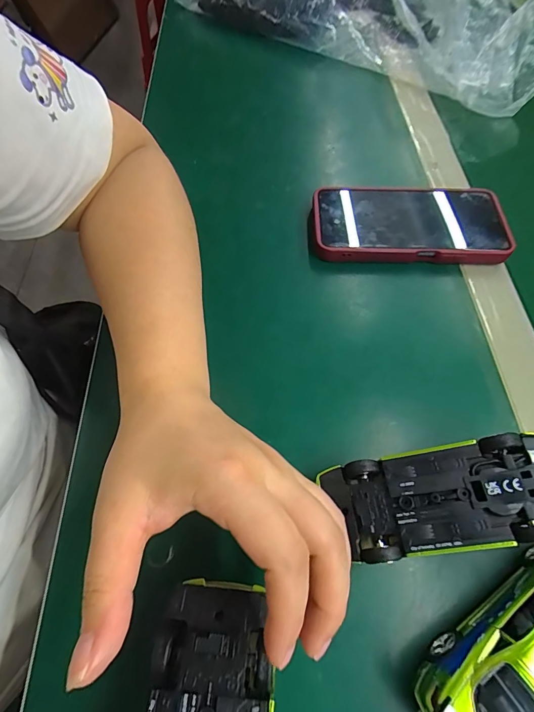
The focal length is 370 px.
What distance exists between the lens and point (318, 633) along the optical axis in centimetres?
14.9

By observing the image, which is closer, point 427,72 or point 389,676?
point 389,676

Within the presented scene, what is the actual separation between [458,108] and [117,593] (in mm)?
552

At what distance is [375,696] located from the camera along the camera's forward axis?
186mm

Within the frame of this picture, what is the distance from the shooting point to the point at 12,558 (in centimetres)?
26.0

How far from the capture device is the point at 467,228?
1.034 feet

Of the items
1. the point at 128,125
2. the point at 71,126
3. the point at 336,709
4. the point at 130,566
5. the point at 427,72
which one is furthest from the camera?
the point at 427,72

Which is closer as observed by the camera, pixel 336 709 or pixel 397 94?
pixel 336 709

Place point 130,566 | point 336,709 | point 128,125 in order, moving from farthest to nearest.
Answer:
1. point 128,125
2. point 336,709
3. point 130,566

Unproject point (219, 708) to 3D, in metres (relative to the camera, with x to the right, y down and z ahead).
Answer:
(-0.019, 0.142, 0.148)

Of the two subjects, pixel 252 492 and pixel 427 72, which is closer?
pixel 252 492

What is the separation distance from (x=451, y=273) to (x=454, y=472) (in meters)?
0.184

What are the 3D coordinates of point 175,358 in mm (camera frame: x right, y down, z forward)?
(-51, 2, 205)

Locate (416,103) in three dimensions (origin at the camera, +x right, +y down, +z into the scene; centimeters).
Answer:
(17.5, -29.5, 42.8)

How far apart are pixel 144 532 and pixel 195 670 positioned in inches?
2.50

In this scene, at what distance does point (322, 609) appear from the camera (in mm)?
150

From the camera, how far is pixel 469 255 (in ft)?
0.995

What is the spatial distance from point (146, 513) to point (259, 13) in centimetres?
61.4

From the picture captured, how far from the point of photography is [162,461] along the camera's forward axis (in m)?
0.159

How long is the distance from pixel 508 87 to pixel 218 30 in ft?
1.314

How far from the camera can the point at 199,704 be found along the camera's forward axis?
0.149 m

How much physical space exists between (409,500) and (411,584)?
0.051 meters

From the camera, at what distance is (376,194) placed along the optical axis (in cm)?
33.2
